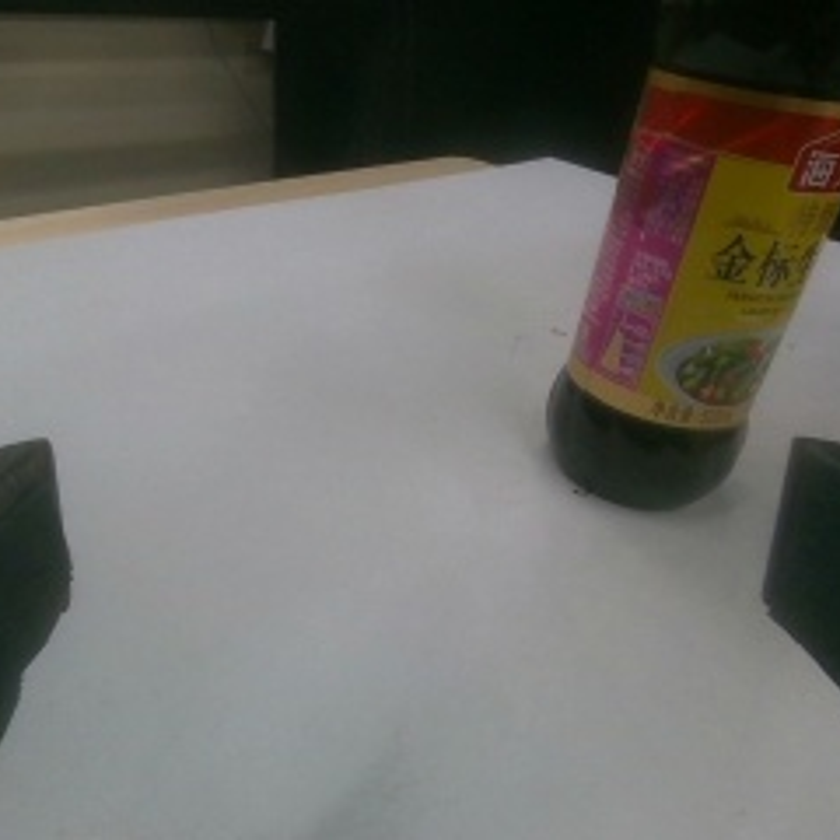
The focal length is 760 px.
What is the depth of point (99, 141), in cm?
160.1
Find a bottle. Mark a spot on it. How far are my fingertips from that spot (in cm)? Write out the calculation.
Where the fingertips would meet: pixel (404, 470), depth ≈ 11.4 cm
Bottle: pixel (698, 278), depth ≈ 21.8 cm
Forward = object depth - fingertip depth = 21.8 - 11.4 = 10.4 cm
Right of the fingertips ≈ 9.4 cm
Down from the fingertips ≈ -4.9 cm
Straight-line distance = sqrt(forward^2 + right^2 + down^2) = sqrt(10.4^2 + 9.4^2 + (-4.9)^2) = 14.9 cm
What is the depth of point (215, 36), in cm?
168.4
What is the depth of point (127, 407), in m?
0.282
